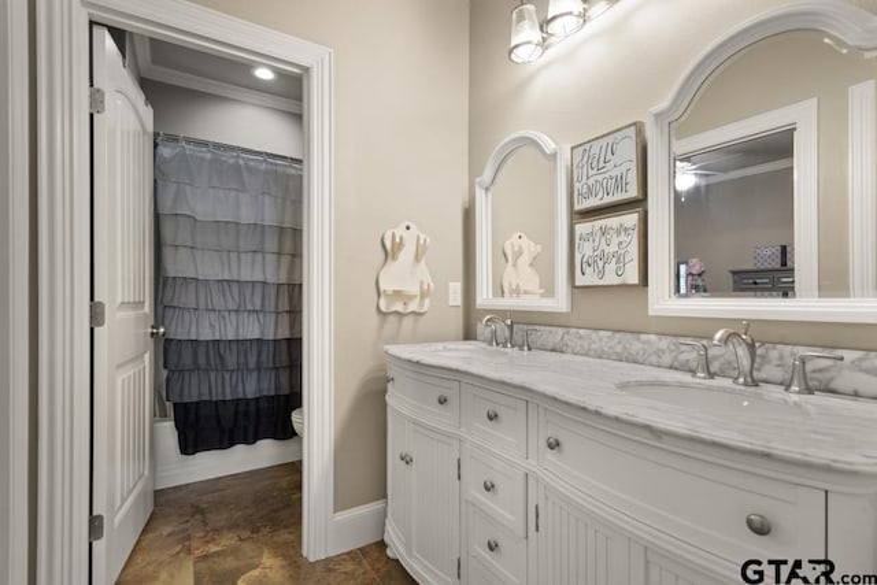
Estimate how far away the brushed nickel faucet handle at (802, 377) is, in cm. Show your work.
Endpoints: (792, 359), (844, 359)
Physical size ≈ 12.4 cm
Size in the image = 844 − 792 = 52 px
Focal length ≈ 400 px
Depth = focal length × physical size / size in the image = 400 × 12.4 / 52 = 95.4 cm
